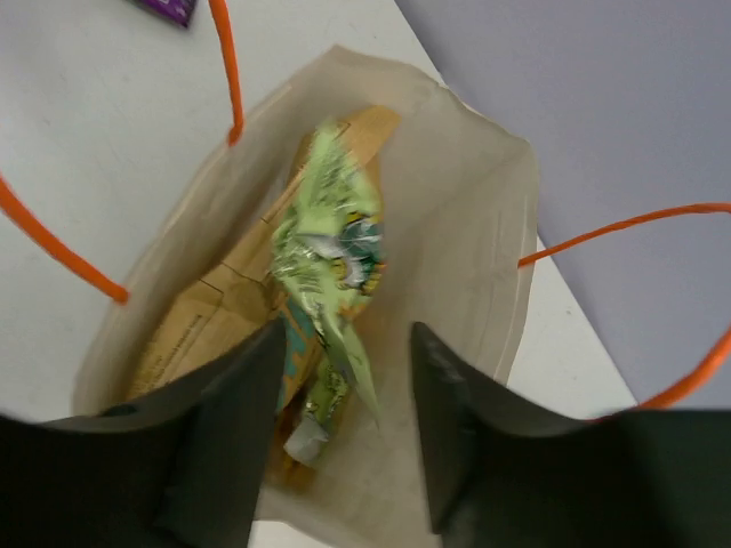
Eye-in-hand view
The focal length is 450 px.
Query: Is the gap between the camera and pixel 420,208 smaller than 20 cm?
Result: No.
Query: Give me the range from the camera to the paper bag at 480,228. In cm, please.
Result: 26.4 cm.
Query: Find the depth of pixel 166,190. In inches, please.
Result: 16.4 in.
